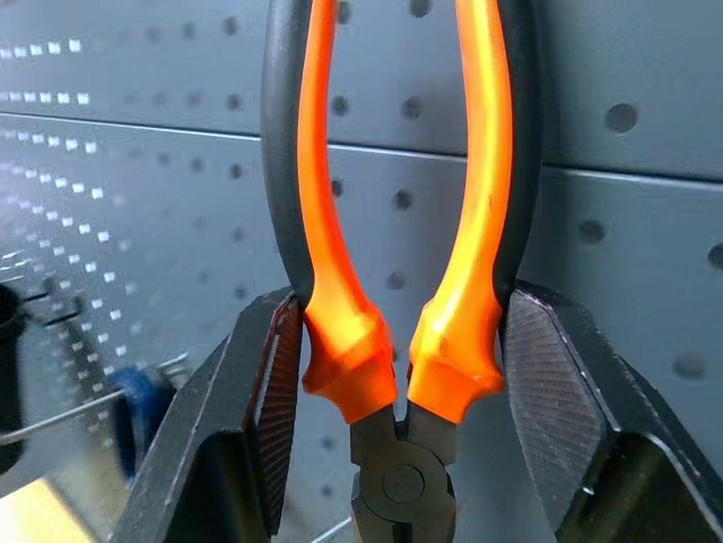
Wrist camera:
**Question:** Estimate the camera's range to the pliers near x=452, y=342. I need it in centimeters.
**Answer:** 8.3

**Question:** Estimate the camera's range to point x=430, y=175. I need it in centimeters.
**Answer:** 12.0

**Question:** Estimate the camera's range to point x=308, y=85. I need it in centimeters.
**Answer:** 7.6

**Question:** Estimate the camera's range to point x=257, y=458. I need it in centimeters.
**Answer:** 6.2

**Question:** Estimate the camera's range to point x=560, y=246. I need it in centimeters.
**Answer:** 10.5

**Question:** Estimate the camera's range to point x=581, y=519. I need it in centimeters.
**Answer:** 6.3

